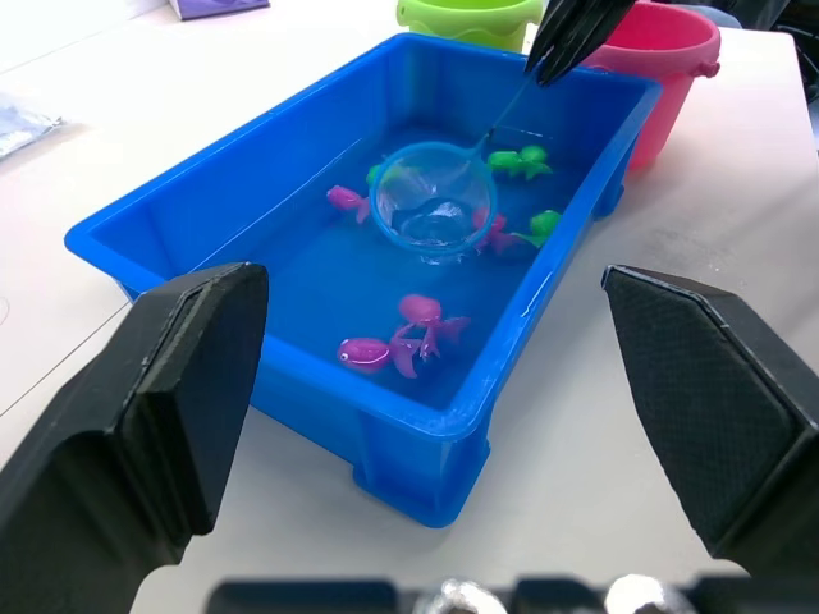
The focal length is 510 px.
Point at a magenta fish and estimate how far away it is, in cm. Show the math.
Position in the image: (367, 357)
Edge pixels: (338, 349), (412, 356)
Size in the image = sqrt((412 - 338)^2 + (356 - 349)^2) = 74 px
True size: about 3.6 cm
Depth = focal length * true size / size in the image = 510 * 3.6 / 74 = 24.8 cm
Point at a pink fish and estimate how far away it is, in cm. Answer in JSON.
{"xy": [342, 198], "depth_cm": 32.3}
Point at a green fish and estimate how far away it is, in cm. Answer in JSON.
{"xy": [541, 224], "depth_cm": 31.0}
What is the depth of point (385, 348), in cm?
24.2
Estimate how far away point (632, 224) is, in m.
0.344
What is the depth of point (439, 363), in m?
0.241
